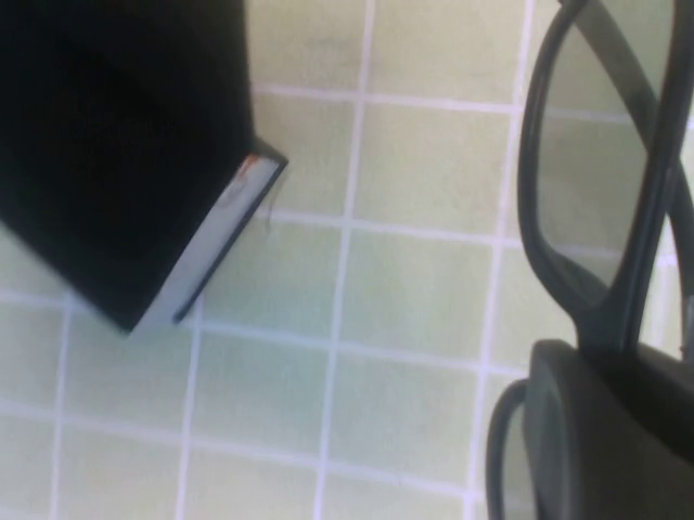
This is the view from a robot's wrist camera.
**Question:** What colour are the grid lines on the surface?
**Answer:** Pale, whitish lilac

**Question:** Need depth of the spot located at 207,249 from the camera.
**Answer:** roughly 0.212 m

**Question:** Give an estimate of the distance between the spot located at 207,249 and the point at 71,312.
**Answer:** roughly 0.060 m

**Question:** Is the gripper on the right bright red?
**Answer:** No, it's black.

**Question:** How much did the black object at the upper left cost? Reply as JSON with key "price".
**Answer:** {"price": "can't tell from the photo"}

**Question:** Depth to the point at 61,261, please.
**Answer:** roughly 0.203 m

